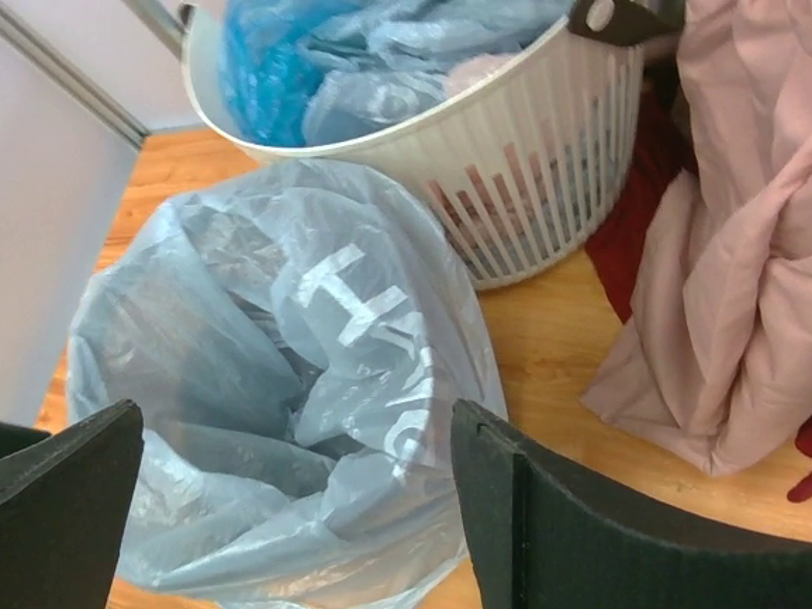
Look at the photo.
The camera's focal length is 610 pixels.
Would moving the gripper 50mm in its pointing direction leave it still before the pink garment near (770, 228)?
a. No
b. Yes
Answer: b
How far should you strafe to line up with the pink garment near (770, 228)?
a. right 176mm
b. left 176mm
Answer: a
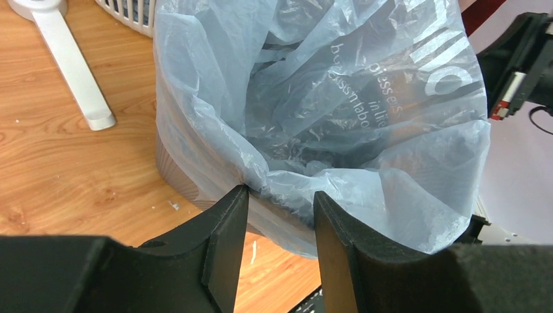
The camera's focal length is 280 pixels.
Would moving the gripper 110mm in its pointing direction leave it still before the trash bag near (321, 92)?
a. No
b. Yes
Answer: b
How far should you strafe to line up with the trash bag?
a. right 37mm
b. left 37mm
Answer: a
